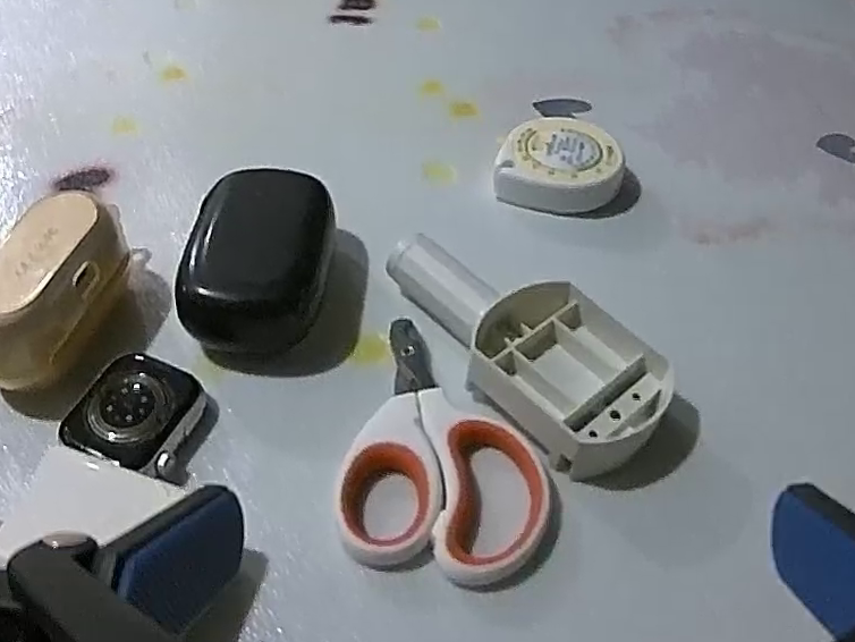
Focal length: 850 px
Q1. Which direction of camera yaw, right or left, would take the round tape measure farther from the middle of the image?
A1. left

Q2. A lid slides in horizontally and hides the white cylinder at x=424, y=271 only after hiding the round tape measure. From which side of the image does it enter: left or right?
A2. right

